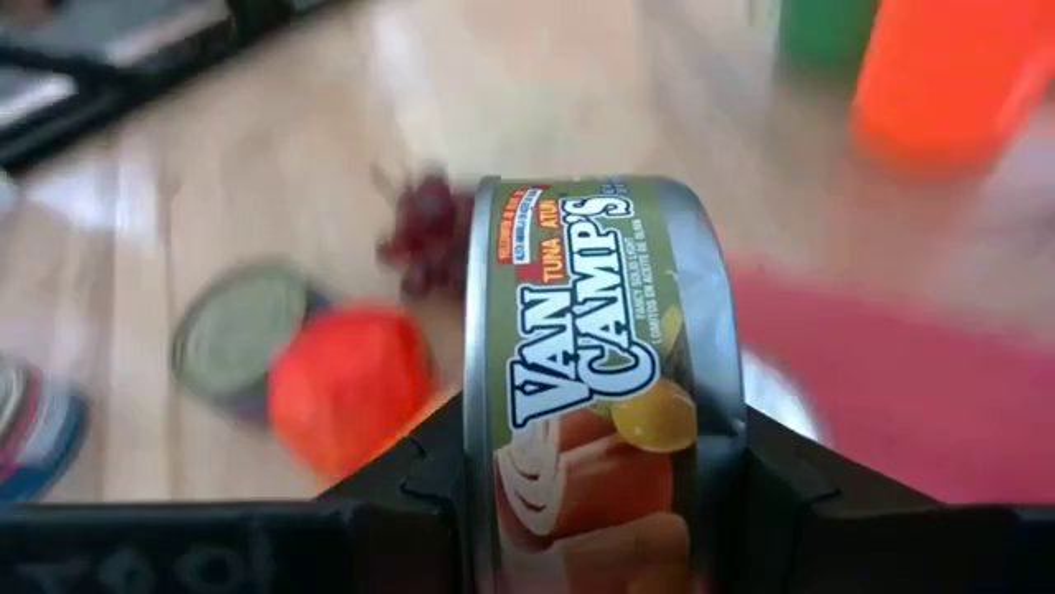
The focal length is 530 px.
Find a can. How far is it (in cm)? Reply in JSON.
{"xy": [605, 411], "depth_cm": 6.8}
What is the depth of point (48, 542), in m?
0.035
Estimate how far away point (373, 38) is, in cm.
46.8
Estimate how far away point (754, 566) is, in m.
0.068
